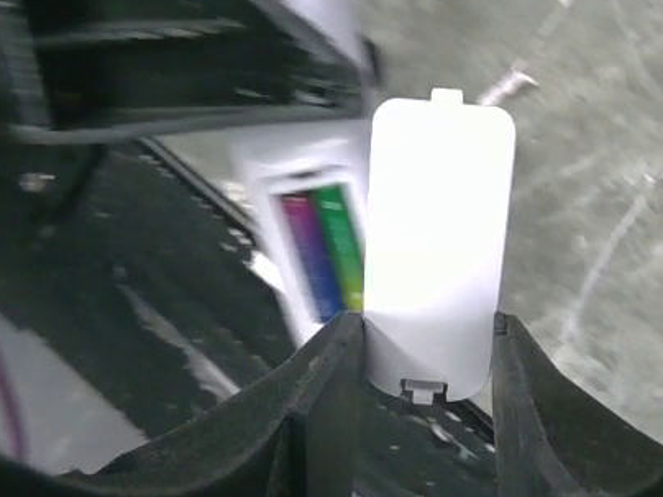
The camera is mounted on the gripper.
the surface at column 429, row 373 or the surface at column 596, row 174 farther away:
The surface at column 596, row 174.
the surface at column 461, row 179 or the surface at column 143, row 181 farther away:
The surface at column 143, row 181.
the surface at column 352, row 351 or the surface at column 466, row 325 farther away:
The surface at column 466, row 325.
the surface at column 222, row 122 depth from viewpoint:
0.19 m.
